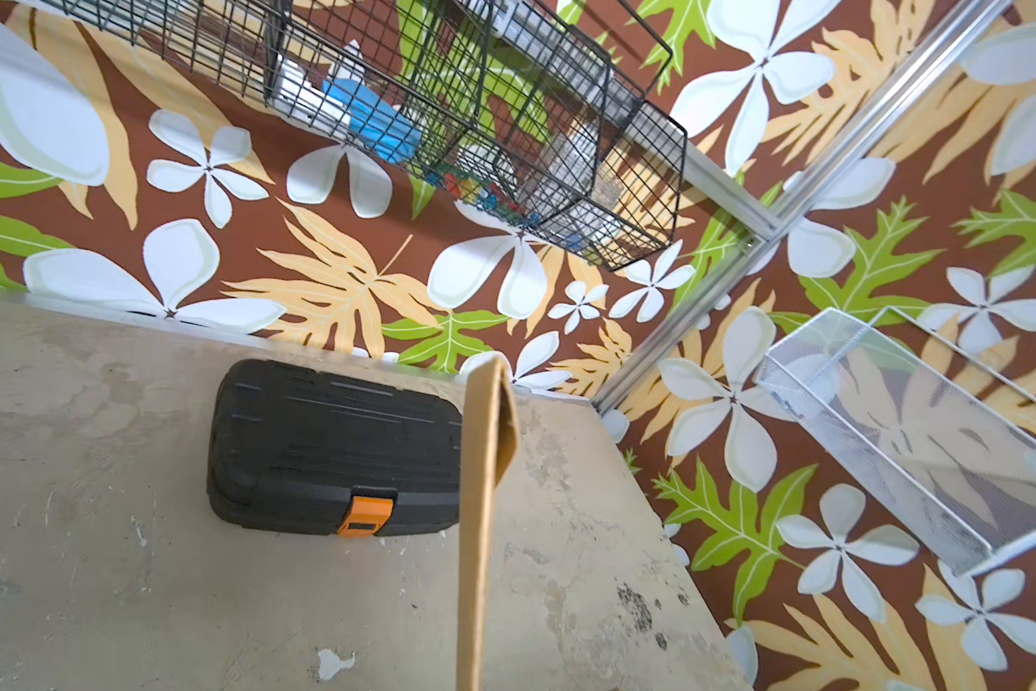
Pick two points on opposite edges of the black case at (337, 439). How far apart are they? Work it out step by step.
Actual size ≈ 13.8 cm
Opposite edges: (327, 533), (345, 377)
Size in pixels = √((345 - 327)² + (533 - 377)²) = 157 px
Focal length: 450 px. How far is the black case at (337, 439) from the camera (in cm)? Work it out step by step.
Distance from the camera = focal length · actual size / size in pixels = 450 · 13.8 / 157 = 39.6 cm
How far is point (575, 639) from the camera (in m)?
0.473
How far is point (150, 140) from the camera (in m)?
0.376
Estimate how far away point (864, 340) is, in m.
0.572
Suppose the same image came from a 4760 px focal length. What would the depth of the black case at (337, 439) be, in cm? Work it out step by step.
Distance from the camera = focal length · actual size / size in pixels = 4760 · 13.8 / 157 = 418.4 cm
